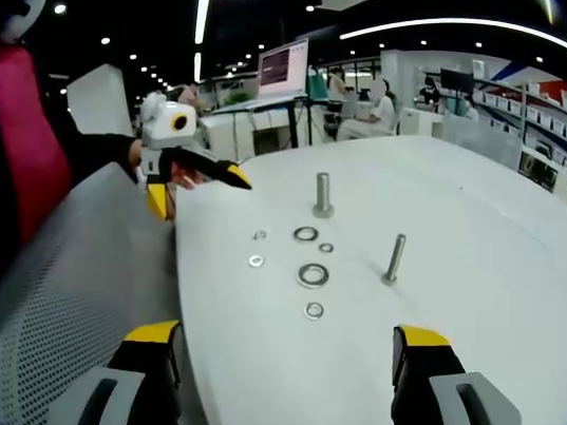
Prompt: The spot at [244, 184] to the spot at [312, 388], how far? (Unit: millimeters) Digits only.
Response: 293

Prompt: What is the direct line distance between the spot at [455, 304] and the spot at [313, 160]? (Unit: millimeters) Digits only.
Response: 504

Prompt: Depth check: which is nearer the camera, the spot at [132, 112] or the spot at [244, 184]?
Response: spot at [244, 184]

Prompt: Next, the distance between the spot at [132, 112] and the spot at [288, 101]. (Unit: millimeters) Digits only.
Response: 4801

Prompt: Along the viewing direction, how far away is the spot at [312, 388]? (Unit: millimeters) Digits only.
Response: 132

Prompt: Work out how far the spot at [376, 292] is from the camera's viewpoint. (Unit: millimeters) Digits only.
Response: 210

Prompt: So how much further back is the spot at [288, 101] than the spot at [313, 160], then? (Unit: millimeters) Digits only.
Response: 130

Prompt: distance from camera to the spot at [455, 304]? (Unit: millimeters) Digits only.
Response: 174

